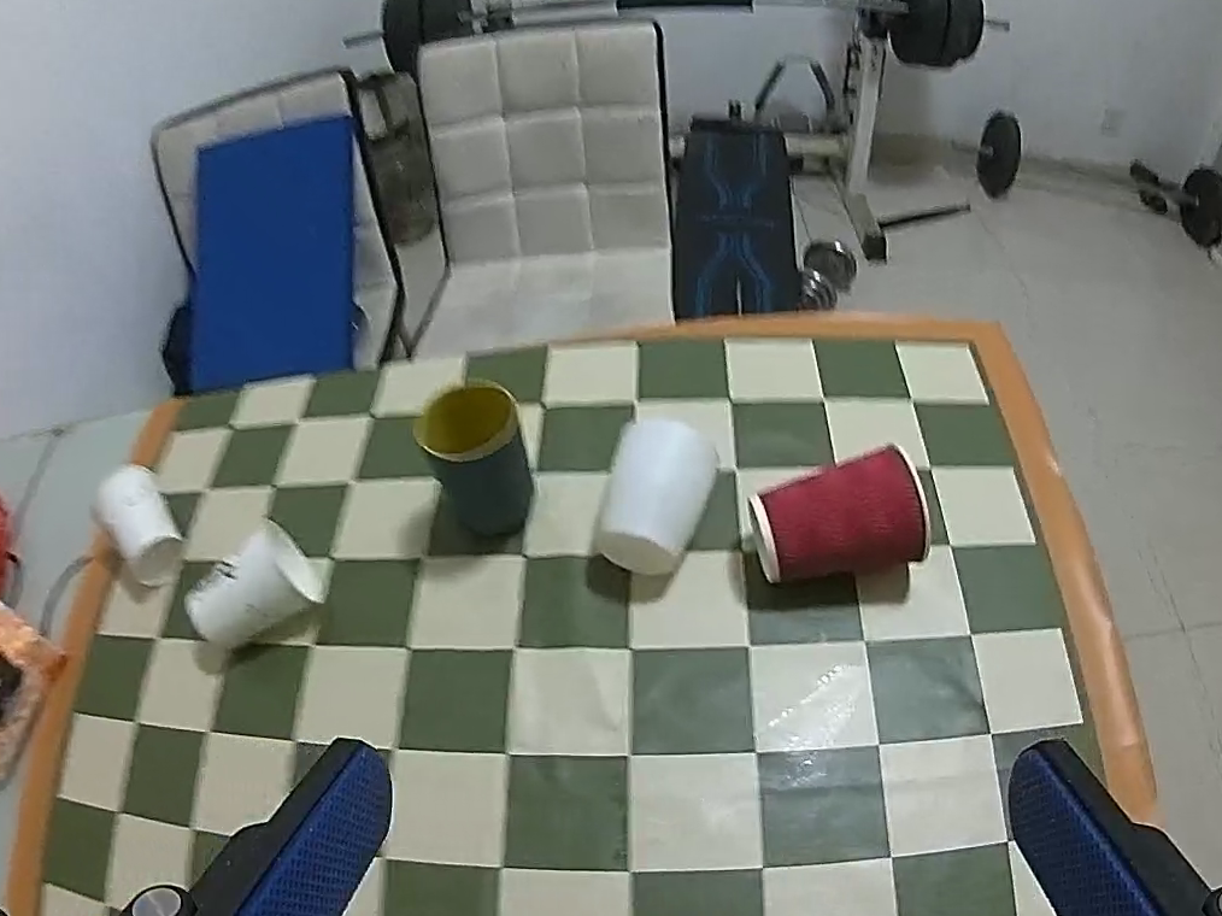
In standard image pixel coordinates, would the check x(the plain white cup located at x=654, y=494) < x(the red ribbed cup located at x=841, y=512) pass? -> Yes
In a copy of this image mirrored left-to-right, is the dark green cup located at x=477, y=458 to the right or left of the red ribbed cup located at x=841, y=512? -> Right
